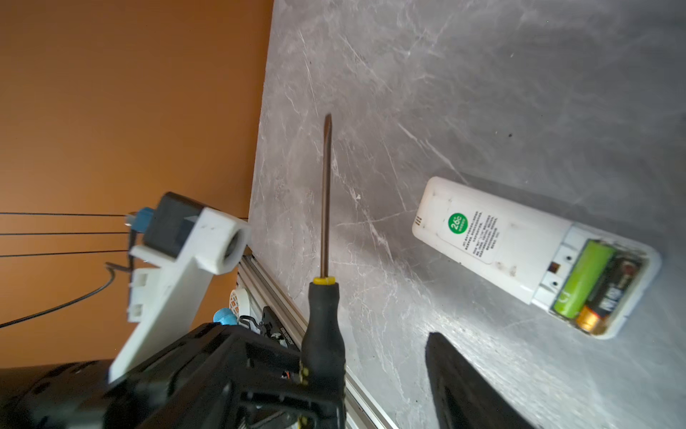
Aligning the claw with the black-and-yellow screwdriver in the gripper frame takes 1 centimeter to the left and 3 centimeters down.
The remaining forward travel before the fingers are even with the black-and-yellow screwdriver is 2 centimeters.
